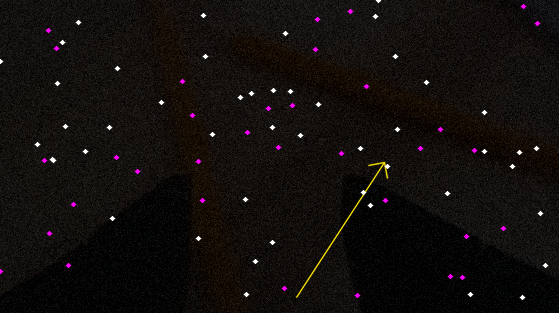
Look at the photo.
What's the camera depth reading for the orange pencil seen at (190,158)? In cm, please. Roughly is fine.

14

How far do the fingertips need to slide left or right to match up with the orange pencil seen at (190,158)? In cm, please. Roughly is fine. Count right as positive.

-2

